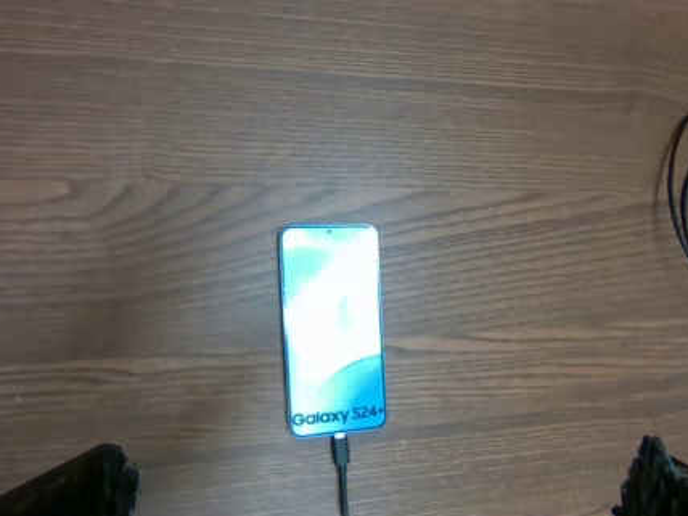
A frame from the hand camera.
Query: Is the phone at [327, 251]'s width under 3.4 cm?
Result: Nope.
